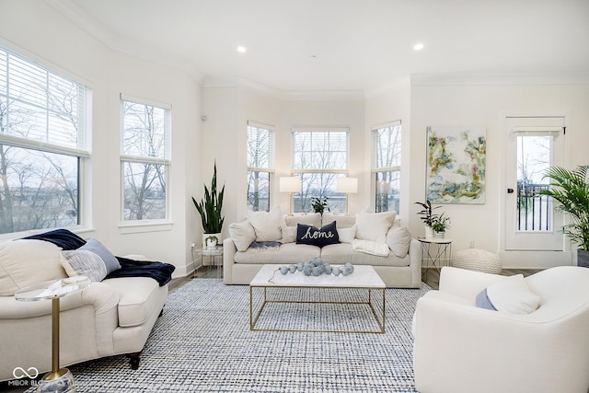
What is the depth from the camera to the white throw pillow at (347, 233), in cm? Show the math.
Edge pixels: (337, 231), (356, 231)
Actual span across the view ≈ 26.6 cm
Span in the image = 356 - 337 = 19 px
Focal length ≈ 280 px
Depth = focal length · actual span / span in the image = 280 · 26.6 / 19 = 392.0 cm
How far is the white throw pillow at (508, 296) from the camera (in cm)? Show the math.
Edge pixels: (475, 298), (541, 298)
Actual span across the view ≈ 35.9 cm
Span in the image = 541 - 475 = 66 px
Depth = focal length · actual span / span in the image = 280 · 35.9 / 66 = 152.3 cm
